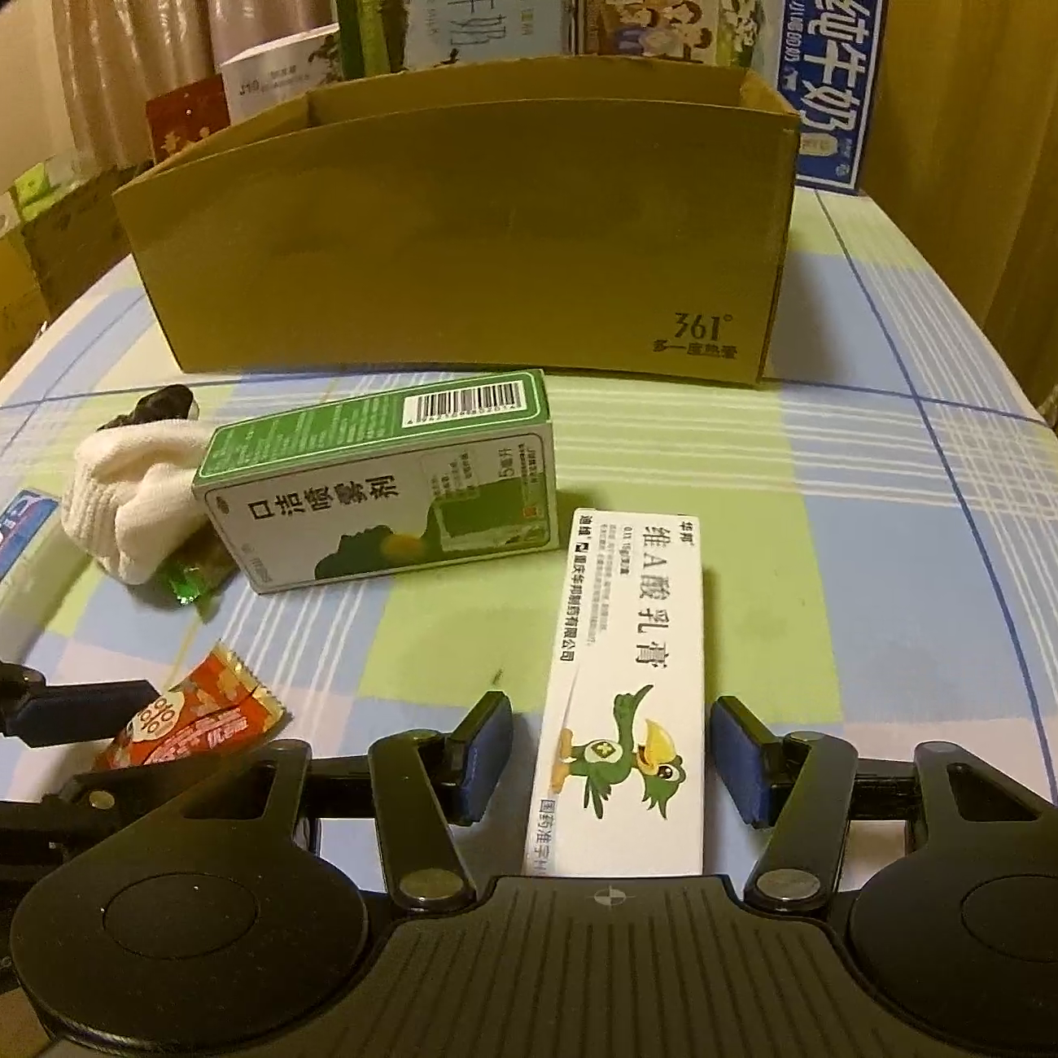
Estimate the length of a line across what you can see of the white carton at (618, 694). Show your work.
Actual span ≈ 3.5 cm
Endpoints: (547, 691), (702, 698)
Span in pixels = √((702 - 547)² + (698 - 691)²) = 155 px
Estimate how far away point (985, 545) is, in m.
0.214
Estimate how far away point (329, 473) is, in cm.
16.5
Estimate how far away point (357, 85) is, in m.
0.314
